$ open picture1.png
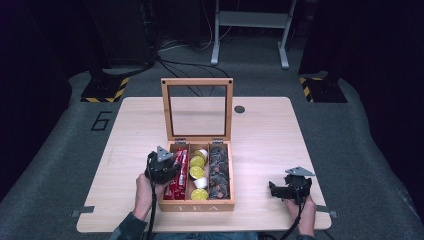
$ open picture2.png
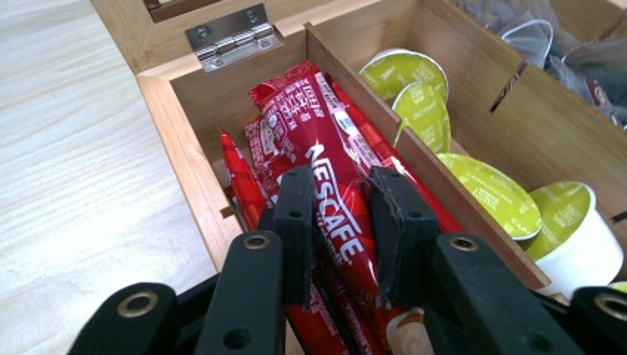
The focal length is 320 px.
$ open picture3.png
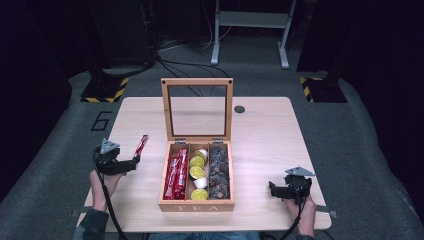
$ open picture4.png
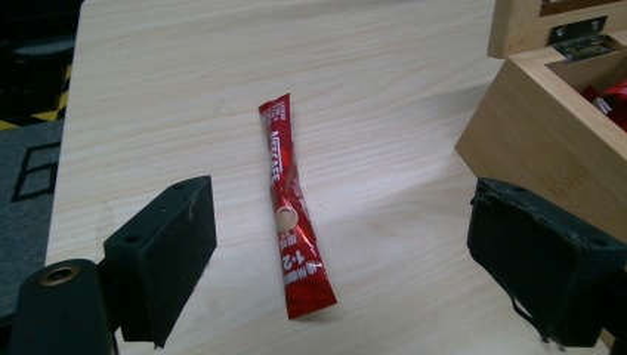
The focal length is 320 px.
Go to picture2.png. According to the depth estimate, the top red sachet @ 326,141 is 10.7 cm from the camera.
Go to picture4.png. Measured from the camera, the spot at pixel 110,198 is 19.9 cm away.
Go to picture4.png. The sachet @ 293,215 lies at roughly 17.5 cm from the camera.
